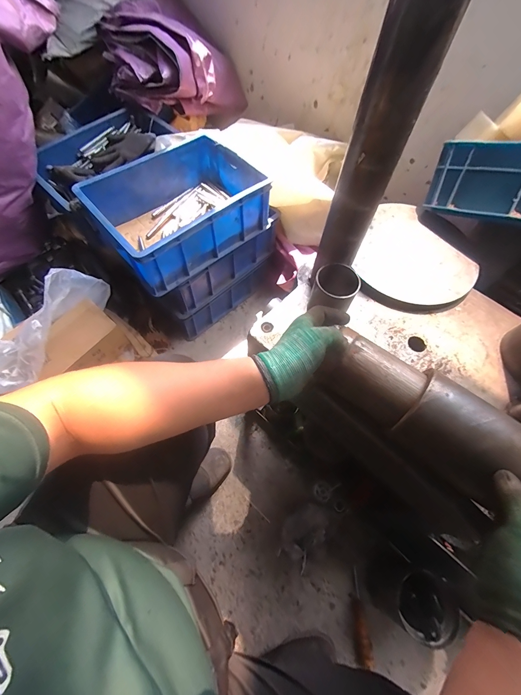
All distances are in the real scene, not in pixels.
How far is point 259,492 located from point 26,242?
1.070 meters

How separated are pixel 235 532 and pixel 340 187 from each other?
79.8 cm

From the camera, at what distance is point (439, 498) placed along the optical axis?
45.3 cm

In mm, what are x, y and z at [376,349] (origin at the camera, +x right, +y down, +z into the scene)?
(157, 3, 403)

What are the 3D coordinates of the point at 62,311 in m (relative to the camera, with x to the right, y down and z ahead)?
(-0.451, -0.081, 0.677)

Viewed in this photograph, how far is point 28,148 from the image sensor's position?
684 millimetres

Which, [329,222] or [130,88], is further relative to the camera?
[130,88]

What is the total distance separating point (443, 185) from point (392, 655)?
1.023 meters

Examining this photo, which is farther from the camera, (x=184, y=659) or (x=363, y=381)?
(x=363, y=381)

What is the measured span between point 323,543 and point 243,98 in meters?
1.454

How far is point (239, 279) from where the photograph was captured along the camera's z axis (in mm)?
952

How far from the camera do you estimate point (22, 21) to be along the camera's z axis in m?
0.562

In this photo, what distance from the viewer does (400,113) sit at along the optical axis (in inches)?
12.08

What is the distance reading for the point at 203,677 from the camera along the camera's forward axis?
28.4 cm

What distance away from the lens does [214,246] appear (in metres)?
0.758

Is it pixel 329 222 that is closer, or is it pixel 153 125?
pixel 329 222

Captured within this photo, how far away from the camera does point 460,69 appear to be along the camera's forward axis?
0.690m

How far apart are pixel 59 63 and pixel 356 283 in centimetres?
126.3

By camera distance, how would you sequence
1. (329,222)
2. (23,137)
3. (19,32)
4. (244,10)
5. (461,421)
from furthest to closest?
(244,10)
(23,137)
(19,32)
(329,222)
(461,421)

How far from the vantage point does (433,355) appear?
51.2cm

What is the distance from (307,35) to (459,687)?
1.287 m

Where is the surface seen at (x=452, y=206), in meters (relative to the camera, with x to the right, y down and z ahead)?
(0.375, -0.276, 0.580)

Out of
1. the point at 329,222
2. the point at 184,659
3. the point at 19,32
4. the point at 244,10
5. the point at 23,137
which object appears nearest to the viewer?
the point at 184,659
